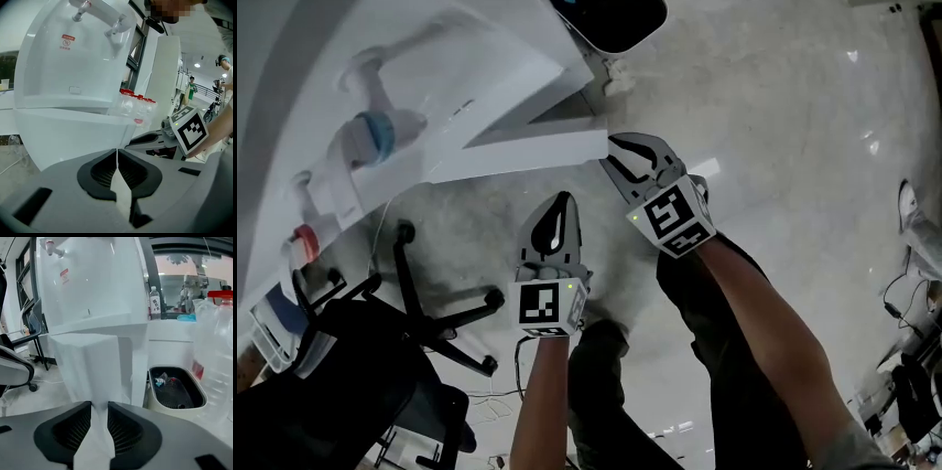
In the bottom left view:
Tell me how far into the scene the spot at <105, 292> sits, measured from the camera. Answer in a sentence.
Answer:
The spot at <105, 292> sits 182 millimetres from the camera.
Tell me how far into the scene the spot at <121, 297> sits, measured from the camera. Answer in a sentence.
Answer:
The spot at <121, 297> sits 173 millimetres from the camera.
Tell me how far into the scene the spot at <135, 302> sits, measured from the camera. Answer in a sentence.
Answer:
The spot at <135, 302> sits 149 millimetres from the camera.
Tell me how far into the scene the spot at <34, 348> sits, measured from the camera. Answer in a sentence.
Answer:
The spot at <34, 348> sits 1074 millimetres from the camera.
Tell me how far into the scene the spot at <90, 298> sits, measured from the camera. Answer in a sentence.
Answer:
The spot at <90, 298> sits 199 millimetres from the camera.
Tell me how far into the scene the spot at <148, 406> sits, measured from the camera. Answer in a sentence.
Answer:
The spot at <148, 406> sits 292 millimetres from the camera.
